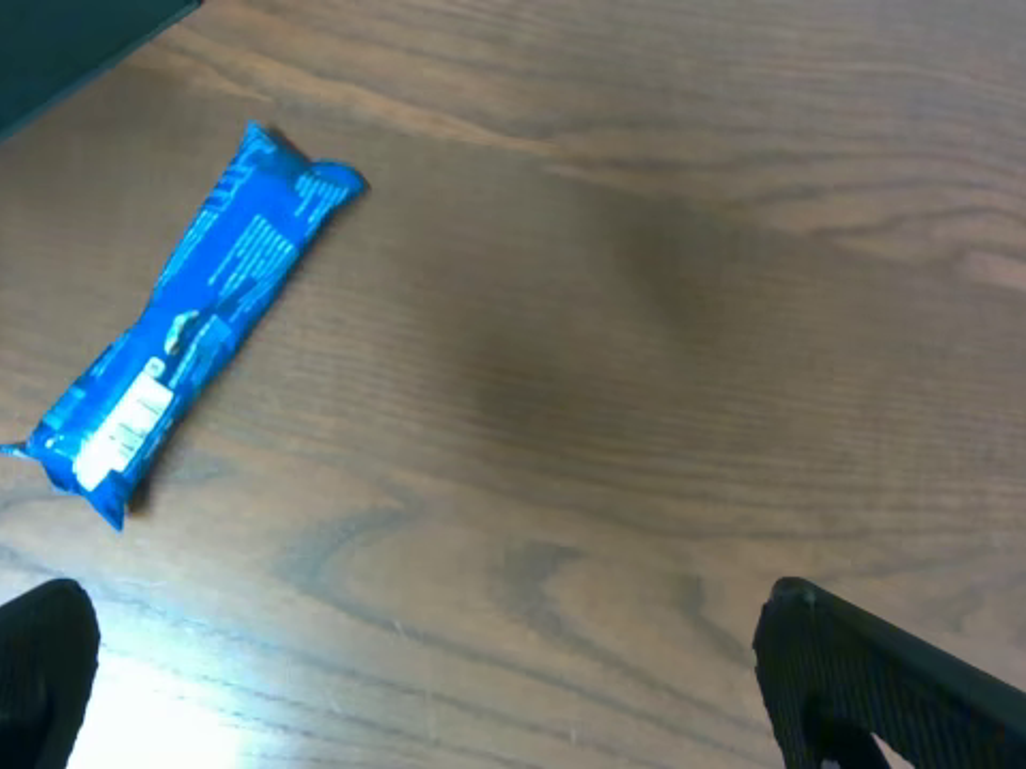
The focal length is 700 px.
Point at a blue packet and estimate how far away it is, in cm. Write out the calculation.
Location: (97, 436)
Endpoints: (58, 488), (298, 153)
Span in the image = √((298 - 58)² + (488 - 153)²) = 412 px
Real span ≈ 16.8 cm
Distance from the camera = focal length × real span / span in the image = 700 × 16.8 / 412 = 28.5 cm
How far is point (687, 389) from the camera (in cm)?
33.0
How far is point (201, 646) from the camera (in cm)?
28.6
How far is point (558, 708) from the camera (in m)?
0.293
